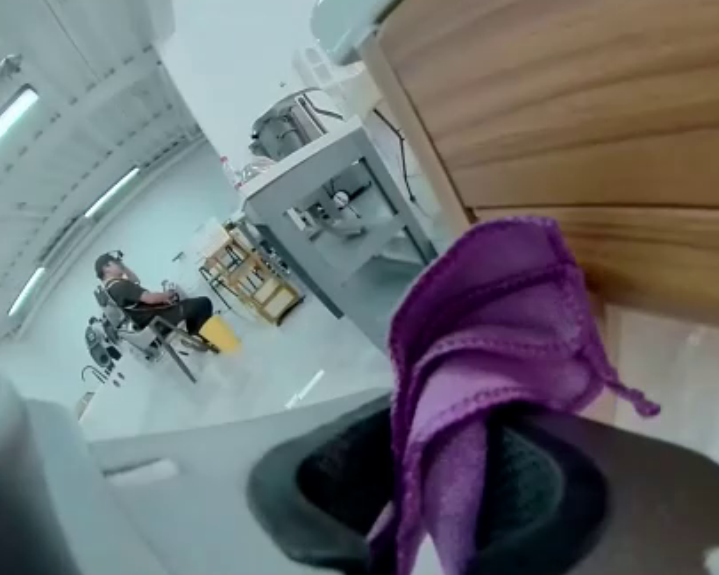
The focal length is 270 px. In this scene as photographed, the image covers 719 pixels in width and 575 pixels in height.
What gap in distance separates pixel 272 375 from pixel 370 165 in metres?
1.427

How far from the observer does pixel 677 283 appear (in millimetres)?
110

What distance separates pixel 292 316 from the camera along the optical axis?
7.128 feet

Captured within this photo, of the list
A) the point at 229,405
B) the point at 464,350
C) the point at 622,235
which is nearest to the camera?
the point at 464,350

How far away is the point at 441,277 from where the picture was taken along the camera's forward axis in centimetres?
10.6

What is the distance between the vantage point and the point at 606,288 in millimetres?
171

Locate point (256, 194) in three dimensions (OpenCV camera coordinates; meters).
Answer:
(-0.305, -0.259, 0.756)

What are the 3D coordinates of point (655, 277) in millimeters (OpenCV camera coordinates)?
(218, 0, 124)

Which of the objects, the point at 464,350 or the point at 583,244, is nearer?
the point at 464,350

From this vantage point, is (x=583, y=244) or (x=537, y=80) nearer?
(x=537, y=80)

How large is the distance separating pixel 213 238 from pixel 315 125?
49.35 inches

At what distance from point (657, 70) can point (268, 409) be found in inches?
70.23

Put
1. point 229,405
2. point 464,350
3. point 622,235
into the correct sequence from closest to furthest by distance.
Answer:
point 464,350 → point 622,235 → point 229,405

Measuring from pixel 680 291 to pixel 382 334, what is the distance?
38.48 inches

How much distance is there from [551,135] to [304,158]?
0.762 m

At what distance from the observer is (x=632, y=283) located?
5.71 inches

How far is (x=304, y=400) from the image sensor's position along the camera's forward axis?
137.0cm

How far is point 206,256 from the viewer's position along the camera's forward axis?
6.459ft

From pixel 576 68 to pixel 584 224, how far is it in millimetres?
115

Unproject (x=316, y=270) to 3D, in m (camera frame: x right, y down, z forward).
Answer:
(-0.139, -0.054, 0.895)

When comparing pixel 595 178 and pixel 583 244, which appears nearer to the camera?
pixel 595 178

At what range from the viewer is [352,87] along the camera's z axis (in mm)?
1125

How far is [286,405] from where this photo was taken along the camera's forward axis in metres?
1.432
